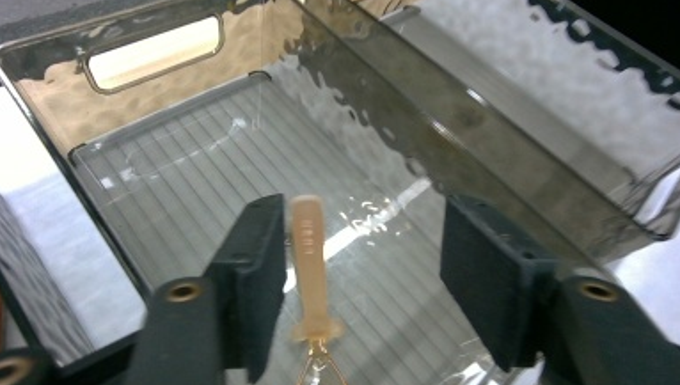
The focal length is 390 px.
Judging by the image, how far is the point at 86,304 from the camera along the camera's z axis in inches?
7.51

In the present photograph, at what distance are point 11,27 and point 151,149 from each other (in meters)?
1.419

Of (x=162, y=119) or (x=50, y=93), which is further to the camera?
(x=162, y=119)

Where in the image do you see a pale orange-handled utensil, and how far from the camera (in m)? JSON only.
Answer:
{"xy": [308, 251], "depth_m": 0.212}

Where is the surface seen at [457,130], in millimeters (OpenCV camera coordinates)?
(70, -37, 231)

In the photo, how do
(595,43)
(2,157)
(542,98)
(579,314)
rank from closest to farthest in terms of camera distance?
(579,314)
(2,157)
(595,43)
(542,98)

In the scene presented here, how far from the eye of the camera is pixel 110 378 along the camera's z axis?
6.1 cm

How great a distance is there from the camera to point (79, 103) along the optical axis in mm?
217

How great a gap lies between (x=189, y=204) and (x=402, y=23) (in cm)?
26.8

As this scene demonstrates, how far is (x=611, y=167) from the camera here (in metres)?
0.318

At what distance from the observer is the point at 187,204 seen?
9.02 inches

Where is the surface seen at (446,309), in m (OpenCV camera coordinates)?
(0.062, 0.069, 0.225)

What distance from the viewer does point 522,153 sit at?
0.209 metres

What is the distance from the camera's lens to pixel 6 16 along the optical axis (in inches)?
48.07

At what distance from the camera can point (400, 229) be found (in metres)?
0.248

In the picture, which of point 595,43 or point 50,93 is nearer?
point 50,93

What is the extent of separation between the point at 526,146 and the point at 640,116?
0.158 metres

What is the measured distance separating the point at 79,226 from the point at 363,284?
0.163 m
